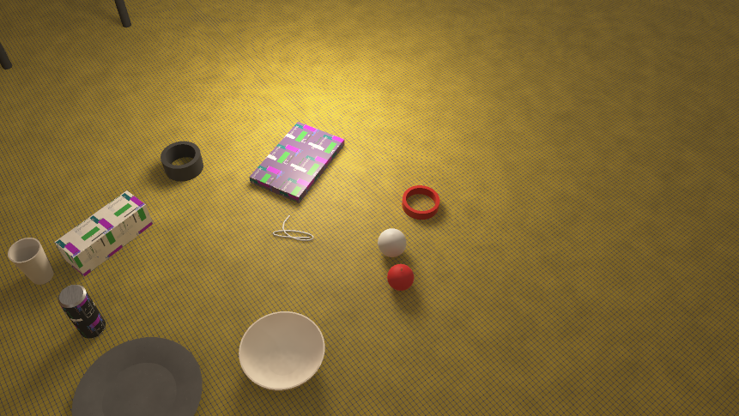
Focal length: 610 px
Question: Taking depth into account, what's the distance between the box at column 297, row 161 and the ball at column 391, row 243?
Answer: approximately 0.37 m

Question: Which of these two is further from the camera: the point at column 244, row 87, the ball at column 391, row 243?
Answer: the point at column 244, row 87

Question: Compared with the box at column 297, row 161, is the plate at column 139, row 387 closer to the camera? (Y/N)
Answer: Y

Question: Can you tell me which is farther away, the point at column 708, row 386 or the point at column 90, row 121?
Answer: the point at column 90, row 121

Question: Need to know the nearer one: the point at column 18, row 24 or the point at column 191, row 379.
Answer: the point at column 191, row 379

Question: distance from camera to the point at column 249, row 352?
Answer: approximately 1.24 m

